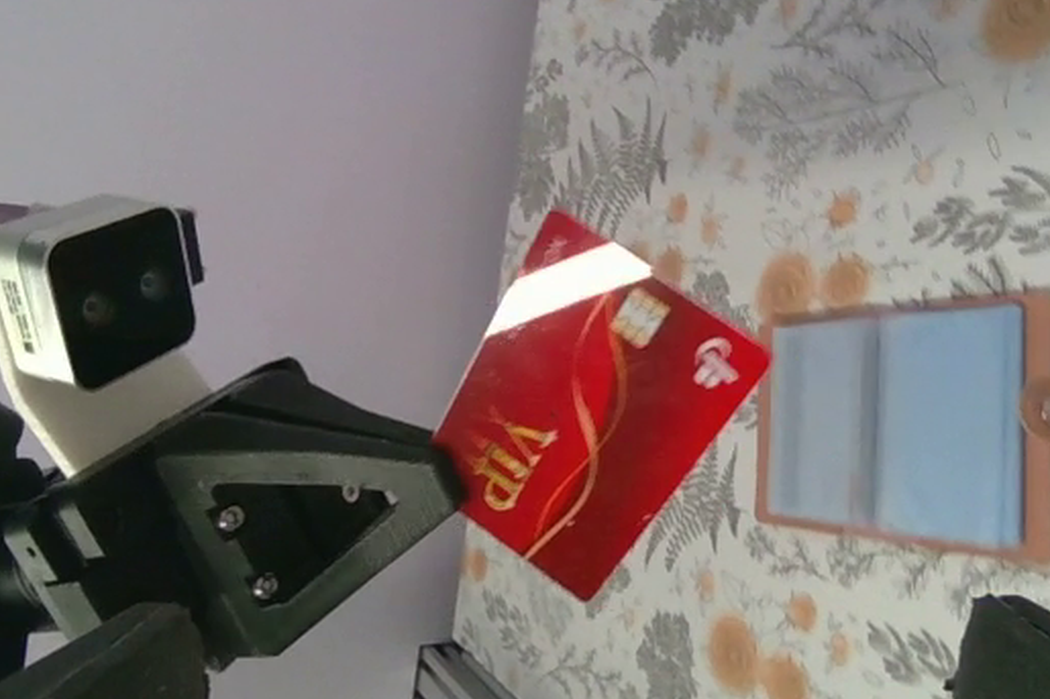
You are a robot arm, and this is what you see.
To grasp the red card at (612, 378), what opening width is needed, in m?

Maybe 0.05 m.

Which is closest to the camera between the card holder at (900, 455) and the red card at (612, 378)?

Looks like the red card.

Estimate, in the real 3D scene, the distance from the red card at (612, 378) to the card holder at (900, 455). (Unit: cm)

Straight line: 23 cm.

